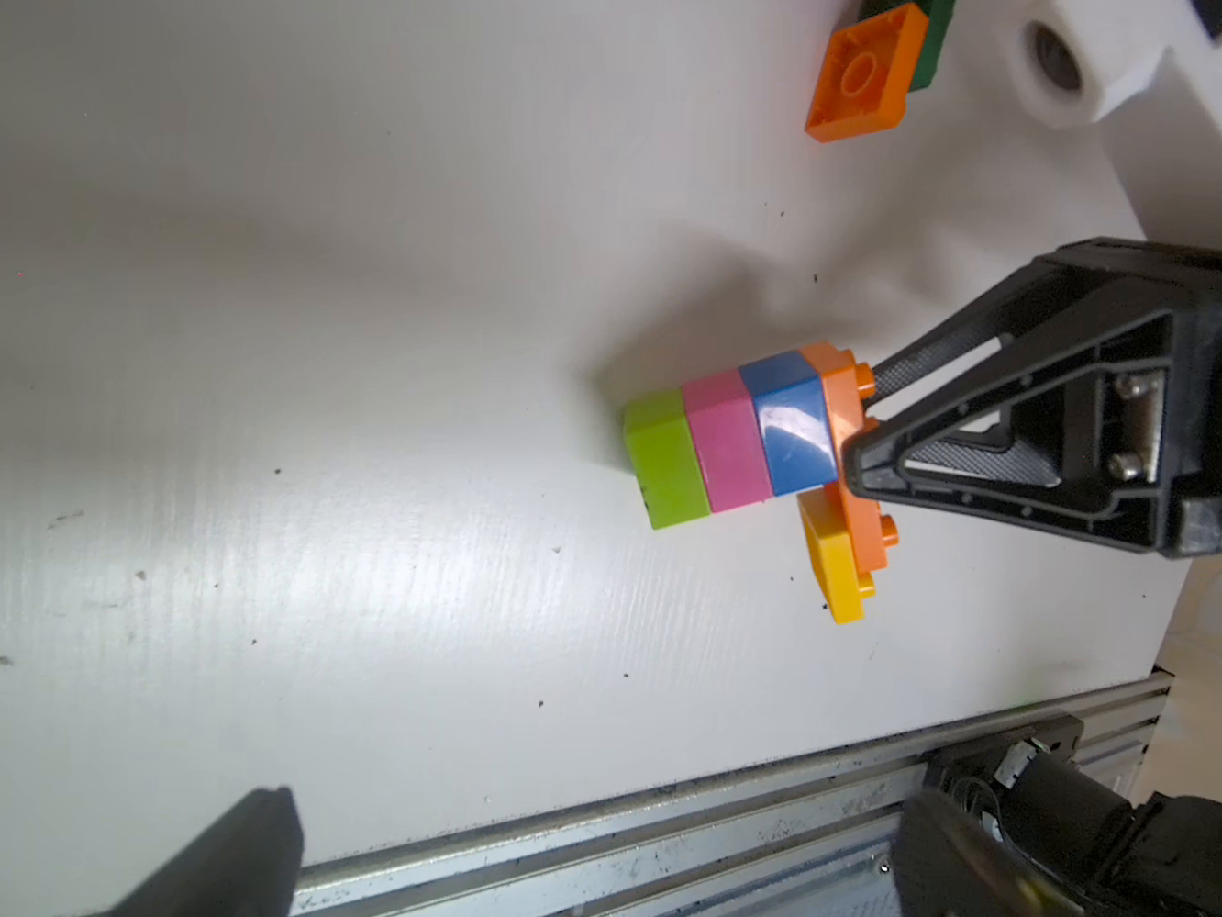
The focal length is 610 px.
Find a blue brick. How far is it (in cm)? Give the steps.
Location: (785, 386)
Opposite edges: (775, 355), (811, 487)
Size in pixels = sqrt((811 - 775)^2 + (487 - 355)^2) = 137 px
Physical size ≈ 4.0 cm
Depth = focal length * physical size / size in pixels = 610 * 4.0 / 137 = 17.8 cm
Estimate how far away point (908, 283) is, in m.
0.261
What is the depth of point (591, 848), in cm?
25.2
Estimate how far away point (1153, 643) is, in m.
0.531
